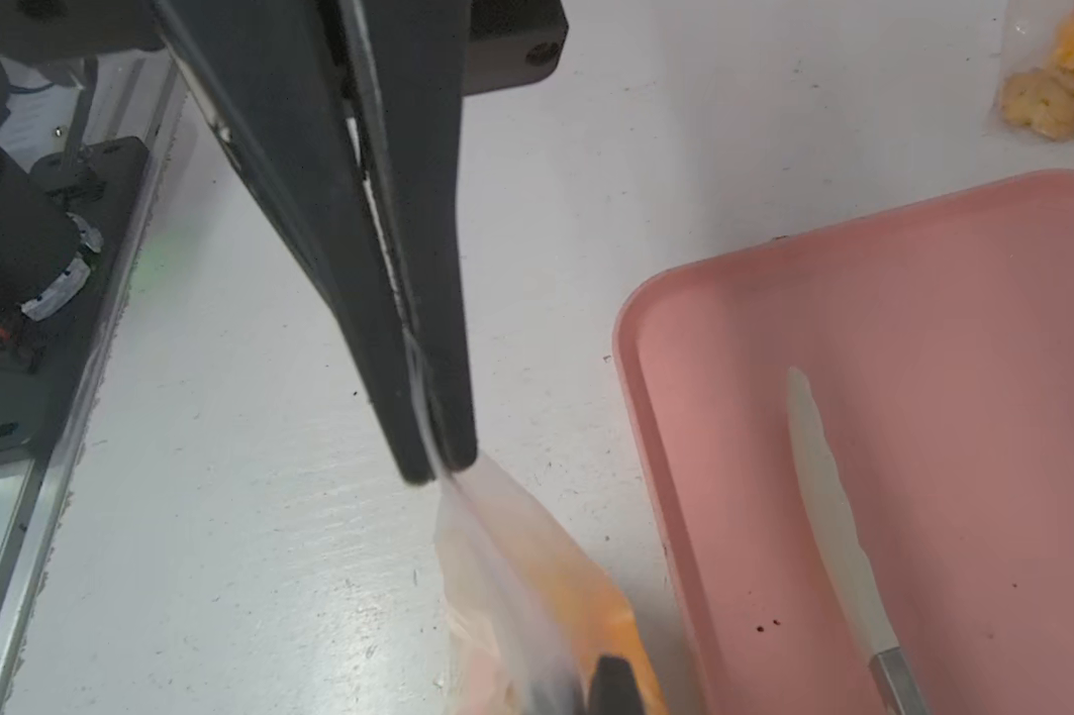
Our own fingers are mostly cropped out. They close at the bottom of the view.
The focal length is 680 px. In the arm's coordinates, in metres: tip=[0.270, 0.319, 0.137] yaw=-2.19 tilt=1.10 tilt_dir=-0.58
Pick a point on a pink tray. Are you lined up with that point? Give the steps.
Pink tray: pixel (1027, 344)
Going straight down, the gripper lands at: (561, 705)
Gap right in the picture ~ 0.170 m
Gap up in the picture ~ 0.126 m
Picture right, in the arm's axes = (cos(yaw), sin(yaw)) = (cos(-2.19), sin(-2.19)) = (-0.580, -0.814)
Picture up, in the arm's axes = (-sin(yaw), cos(yaw)) = (0.814, -0.580)
Move = gap right * picture right + gap up * picture up = 0.170 * (-0.580, -0.814) + 0.126 * (0.814, -0.580) = (0.004, -0.211) m
Goal = tip + move = (0.270, 0.319) + (0.004, -0.211) = (0.274, 0.108) m
Distance to move = sqrt(0.004**2 + (-0.211)**2) = 0.211 m
Lined up (within 0.02 m)? 0.211 >= 0.02, so no
